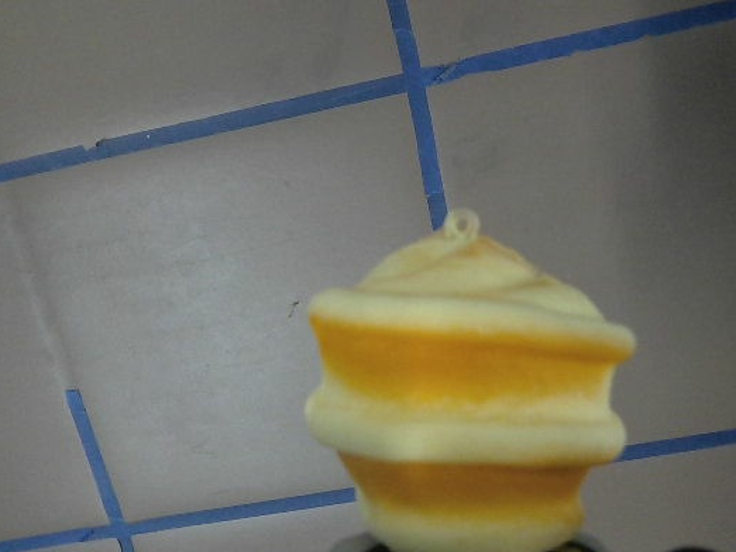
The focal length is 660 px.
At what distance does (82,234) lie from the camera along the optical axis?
0.391m

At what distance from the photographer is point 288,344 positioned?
397 mm

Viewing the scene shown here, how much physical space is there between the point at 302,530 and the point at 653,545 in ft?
0.733

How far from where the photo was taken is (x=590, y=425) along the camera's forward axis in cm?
18.5

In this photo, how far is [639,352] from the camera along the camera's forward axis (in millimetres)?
374

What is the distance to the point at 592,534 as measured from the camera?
40.8 cm

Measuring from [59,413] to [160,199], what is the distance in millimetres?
158

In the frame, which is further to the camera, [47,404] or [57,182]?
[47,404]

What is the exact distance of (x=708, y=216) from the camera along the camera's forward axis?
351 millimetres

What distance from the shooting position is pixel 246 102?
36.2 centimetres

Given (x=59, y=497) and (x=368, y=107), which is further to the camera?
(x=59, y=497)

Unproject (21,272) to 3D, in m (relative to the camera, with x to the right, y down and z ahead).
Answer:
(-0.206, -0.002, 0.402)

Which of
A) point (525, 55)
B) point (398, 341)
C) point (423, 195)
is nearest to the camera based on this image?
point (398, 341)

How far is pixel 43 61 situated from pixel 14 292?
0.138m

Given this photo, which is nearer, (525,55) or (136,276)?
(525,55)

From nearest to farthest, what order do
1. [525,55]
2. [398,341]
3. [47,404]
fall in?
[398,341] < [525,55] < [47,404]

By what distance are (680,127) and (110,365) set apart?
358 mm

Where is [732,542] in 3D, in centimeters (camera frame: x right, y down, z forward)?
(22.8, 16.7, 39.9)

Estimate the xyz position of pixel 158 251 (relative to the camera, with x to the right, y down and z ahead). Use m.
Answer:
(-0.122, -0.014, 0.390)

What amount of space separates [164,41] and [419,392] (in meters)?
0.316

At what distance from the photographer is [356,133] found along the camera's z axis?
1.182 feet

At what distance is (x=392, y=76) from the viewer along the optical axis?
351 millimetres

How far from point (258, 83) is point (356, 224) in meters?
0.093
